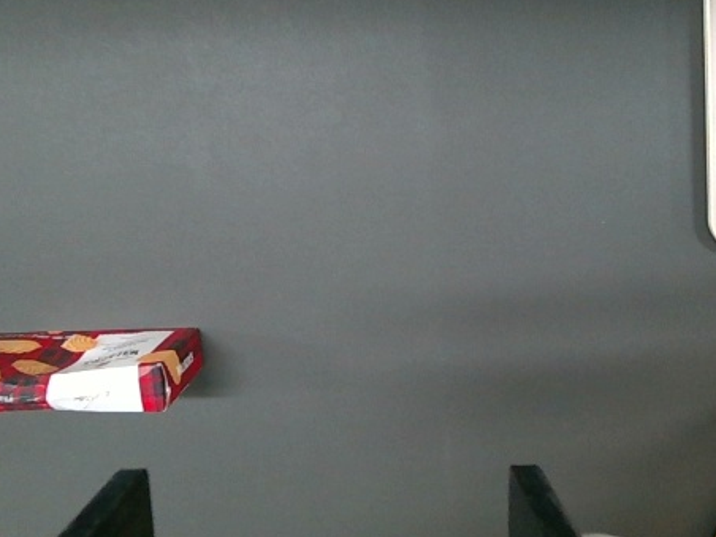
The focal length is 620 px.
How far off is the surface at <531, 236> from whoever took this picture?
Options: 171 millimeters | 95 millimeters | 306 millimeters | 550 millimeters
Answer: 550 millimeters
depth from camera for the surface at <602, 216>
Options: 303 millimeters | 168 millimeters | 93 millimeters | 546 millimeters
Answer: 546 millimeters
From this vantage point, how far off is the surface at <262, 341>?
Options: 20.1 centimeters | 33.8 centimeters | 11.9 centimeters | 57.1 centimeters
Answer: 57.1 centimeters
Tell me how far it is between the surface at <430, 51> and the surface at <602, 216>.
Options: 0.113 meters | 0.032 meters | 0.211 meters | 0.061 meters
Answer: 0.211 meters
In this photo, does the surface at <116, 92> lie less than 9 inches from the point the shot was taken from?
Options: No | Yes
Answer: No
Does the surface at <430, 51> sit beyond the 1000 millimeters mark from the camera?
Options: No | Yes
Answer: No
